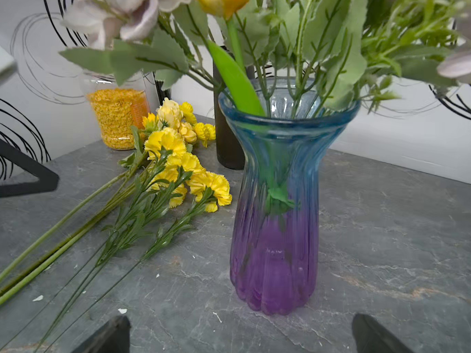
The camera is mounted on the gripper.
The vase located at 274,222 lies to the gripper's right.
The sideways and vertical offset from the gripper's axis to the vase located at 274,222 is 1.1in right and 0.8in down.
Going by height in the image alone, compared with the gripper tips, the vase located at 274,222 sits higher.
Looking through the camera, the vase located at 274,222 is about 7.9in away.
